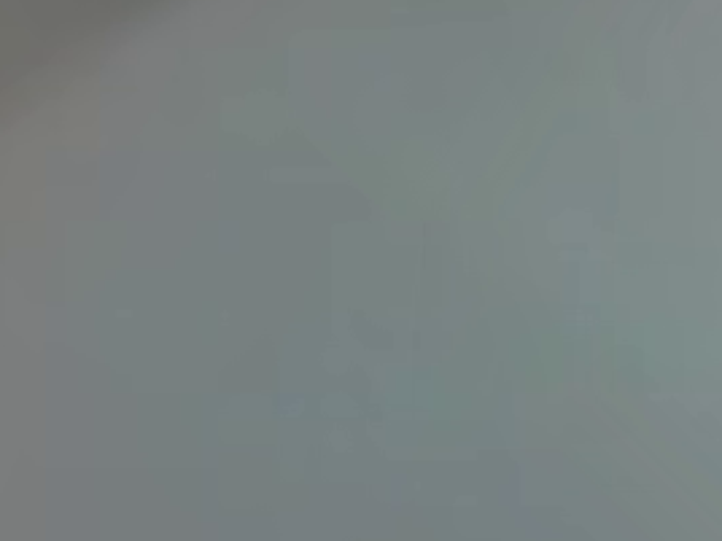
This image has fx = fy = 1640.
What's the z-distance of the spot at pixel (464, 74) from the camera?
Answer: About 21.5 cm.
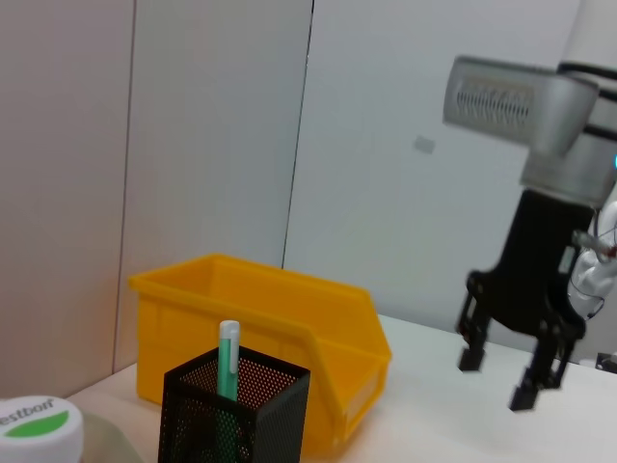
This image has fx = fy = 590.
What's the z-distance of the pen holder at (236, 410) from the camera?
Answer: About 35.5 cm.
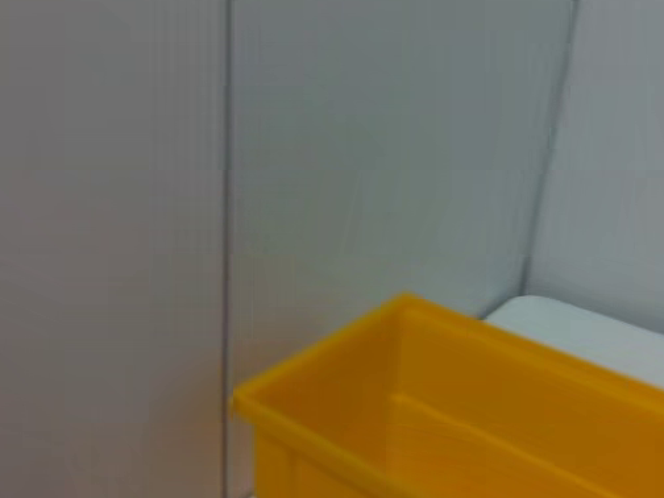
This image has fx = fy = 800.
What's the z-distance of the trash can at (489, 444) from the camera?
Answer: About 43.8 cm.
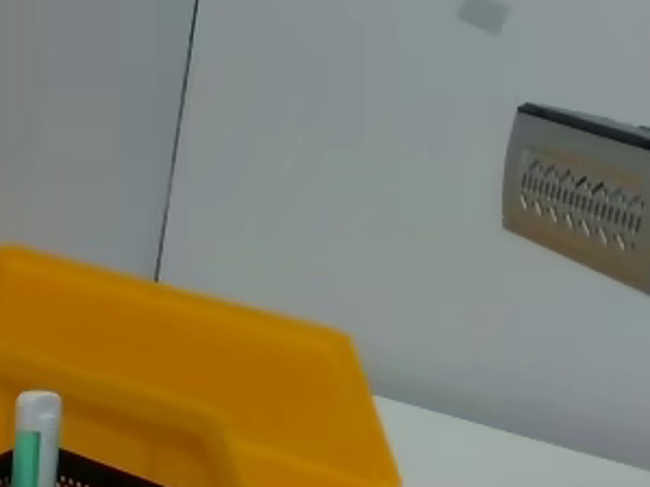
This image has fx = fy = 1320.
What's the z-distance of the spot at pixel (459, 470) from the camera?
Answer: About 79.7 cm.
